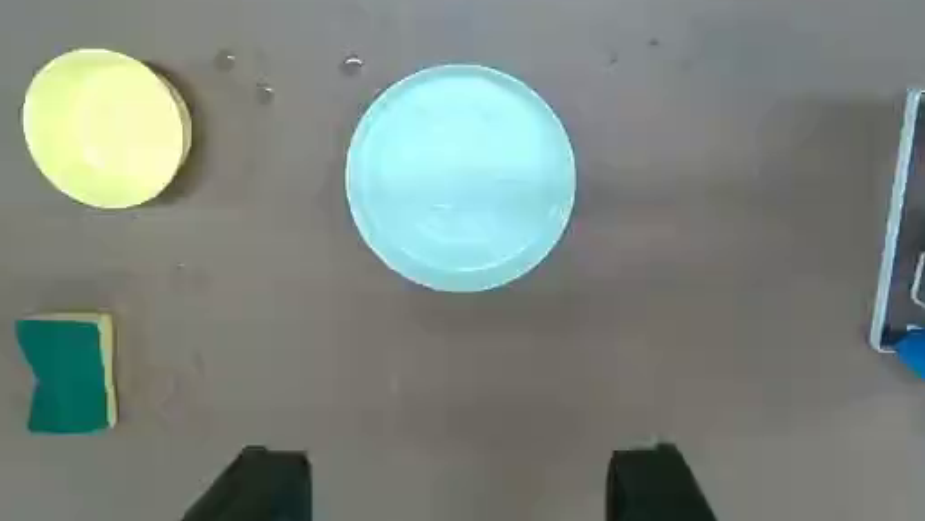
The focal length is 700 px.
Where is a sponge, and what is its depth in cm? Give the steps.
Location: (67, 371)
Endpoints: (32, 374), (112, 372)
Size in the image = sqrt((112 - 32)**2 + (374 - 372)**2) = 80 px
Actual size ~ 6.7 cm
Distance from the camera = focal length * actual size / size in the image = 700 * 6.7 / 80 = 58.6 cm
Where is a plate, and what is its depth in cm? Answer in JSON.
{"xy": [461, 178], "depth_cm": 57.6}
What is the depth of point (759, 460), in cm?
64.5
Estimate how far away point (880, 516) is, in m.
0.663
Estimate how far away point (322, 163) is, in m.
0.574
